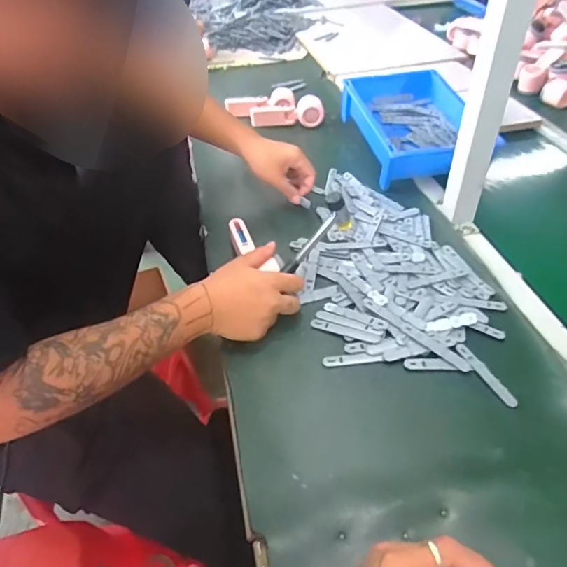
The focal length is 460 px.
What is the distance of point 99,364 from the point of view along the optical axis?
0.470 metres

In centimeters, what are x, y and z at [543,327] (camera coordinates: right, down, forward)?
(33.6, 5.7, 58.9)

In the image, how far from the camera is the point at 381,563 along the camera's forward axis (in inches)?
13.45

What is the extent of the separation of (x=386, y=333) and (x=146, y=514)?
47.3cm

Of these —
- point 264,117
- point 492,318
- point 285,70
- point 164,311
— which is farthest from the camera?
point 285,70

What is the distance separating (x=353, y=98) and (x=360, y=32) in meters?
0.720

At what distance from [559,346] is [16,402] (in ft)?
2.000

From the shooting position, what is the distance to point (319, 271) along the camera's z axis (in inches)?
26.91

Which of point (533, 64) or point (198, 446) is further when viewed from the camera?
point (533, 64)

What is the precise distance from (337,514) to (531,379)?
27.5cm

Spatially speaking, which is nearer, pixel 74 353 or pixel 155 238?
pixel 74 353

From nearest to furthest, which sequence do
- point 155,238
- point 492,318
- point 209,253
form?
1. point 492,318
2. point 209,253
3. point 155,238

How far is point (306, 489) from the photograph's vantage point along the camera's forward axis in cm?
46.7

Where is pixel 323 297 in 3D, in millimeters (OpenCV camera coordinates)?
(57, 19, 650)

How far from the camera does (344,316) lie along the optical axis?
2.031ft

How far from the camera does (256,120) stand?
1.043 metres

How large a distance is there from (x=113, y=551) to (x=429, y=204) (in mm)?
907

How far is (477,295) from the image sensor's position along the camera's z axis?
632 mm

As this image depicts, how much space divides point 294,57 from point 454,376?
46.88 inches

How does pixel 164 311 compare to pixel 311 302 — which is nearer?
pixel 164 311

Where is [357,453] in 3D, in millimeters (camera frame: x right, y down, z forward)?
(79, 183, 491)

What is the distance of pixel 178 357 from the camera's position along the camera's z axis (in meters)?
0.925

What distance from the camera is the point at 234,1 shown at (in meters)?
1.664
